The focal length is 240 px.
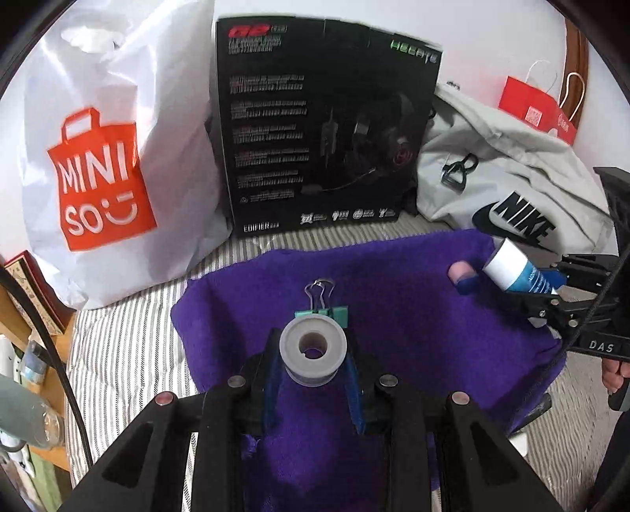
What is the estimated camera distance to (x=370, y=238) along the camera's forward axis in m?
0.286

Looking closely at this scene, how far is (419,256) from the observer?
0.792 ft

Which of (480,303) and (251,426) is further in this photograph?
(480,303)

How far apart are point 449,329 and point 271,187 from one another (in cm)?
22.4

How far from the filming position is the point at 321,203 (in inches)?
10.16

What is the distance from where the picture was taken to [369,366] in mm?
86

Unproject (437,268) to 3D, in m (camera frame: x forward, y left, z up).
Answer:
(0.247, -0.143, 0.005)

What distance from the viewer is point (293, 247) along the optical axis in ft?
0.878

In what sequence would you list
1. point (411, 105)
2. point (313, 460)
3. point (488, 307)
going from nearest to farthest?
point (313, 460)
point (411, 105)
point (488, 307)

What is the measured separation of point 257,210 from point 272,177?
41 mm

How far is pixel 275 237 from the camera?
0.275 metres

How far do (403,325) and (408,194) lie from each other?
20.3cm

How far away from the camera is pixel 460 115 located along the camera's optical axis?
0.180 metres

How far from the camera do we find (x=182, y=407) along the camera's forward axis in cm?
6.6

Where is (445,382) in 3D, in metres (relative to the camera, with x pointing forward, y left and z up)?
(0.170, -0.116, -0.094)

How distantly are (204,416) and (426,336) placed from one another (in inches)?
7.78

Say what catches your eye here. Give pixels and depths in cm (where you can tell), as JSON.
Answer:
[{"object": "white bag", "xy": [106, 157]}, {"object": "grey spool", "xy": [312, 346], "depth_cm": 10.8}, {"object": "green clip", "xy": [323, 311]}, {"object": "striped bed", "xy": [117, 355], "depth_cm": 16.9}]

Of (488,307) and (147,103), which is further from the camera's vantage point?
(488,307)
